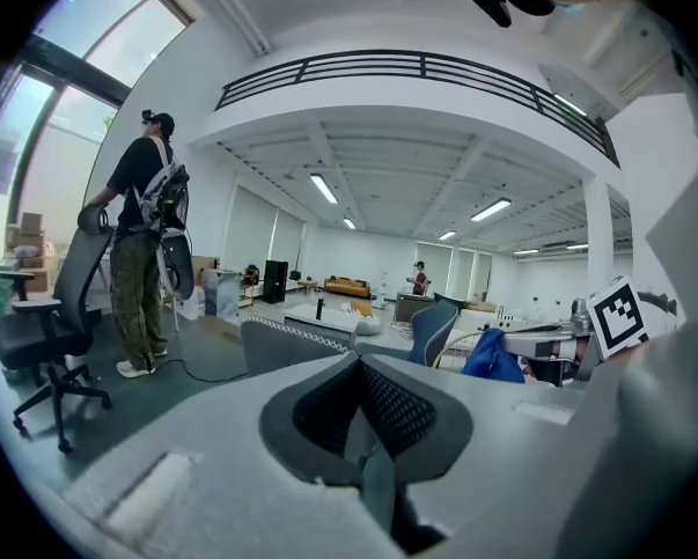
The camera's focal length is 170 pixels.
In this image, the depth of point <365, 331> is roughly ten feet.
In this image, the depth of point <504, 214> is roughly nine feet.
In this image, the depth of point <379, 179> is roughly ten feet.
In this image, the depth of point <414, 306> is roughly twelve feet.
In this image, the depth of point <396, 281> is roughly seventeen feet.
